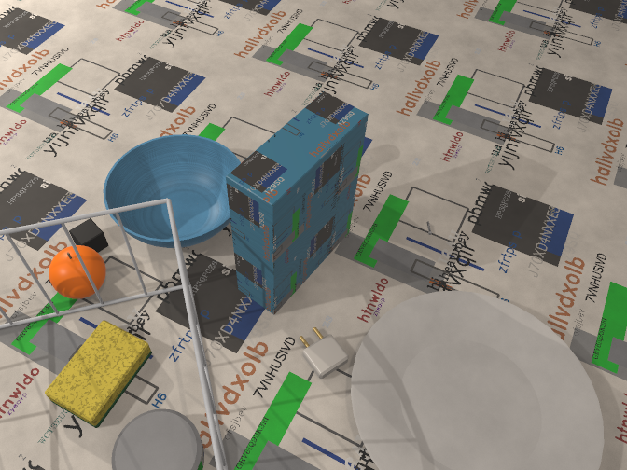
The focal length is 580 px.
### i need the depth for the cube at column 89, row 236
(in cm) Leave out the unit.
68.9

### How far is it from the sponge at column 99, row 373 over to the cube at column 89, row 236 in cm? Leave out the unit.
17.8

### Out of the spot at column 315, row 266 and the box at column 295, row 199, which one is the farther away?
spot at column 315, row 266

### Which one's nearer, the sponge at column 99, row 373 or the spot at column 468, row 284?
sponge at column 99, row 373

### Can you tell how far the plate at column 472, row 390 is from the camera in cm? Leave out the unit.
62.7

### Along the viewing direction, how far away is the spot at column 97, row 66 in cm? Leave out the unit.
92.5

